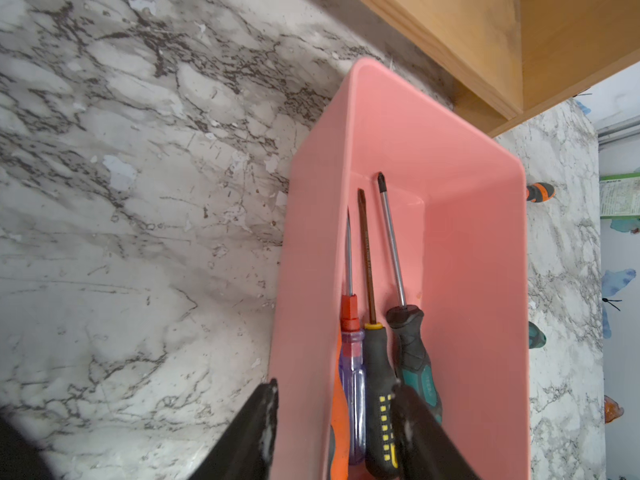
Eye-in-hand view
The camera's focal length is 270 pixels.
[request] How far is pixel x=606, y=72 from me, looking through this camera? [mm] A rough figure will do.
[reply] 171 mm
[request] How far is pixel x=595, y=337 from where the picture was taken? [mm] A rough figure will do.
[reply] 470 mm
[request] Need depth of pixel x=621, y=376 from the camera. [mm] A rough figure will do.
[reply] 502 mm
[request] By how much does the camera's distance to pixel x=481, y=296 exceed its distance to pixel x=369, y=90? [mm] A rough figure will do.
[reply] 53 mm
